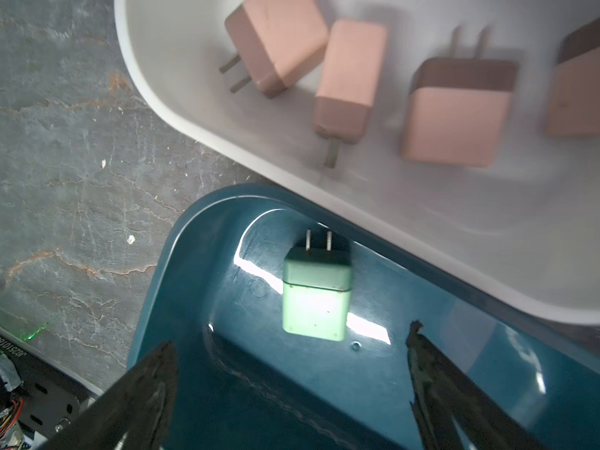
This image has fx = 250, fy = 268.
From where the picture was taken, the spot at pixel [266, 251] is about 18.4 cm away.
Measured from the camera, the closer of the spot at pixel [464, 128] and the spot at pixel [13, 354] is the spot at pixel [464, 128].
From the viewpoint, the spot at pixel [262, 237] is farther than the spot at pixel [382, 107] by approximately 3.1 cm.
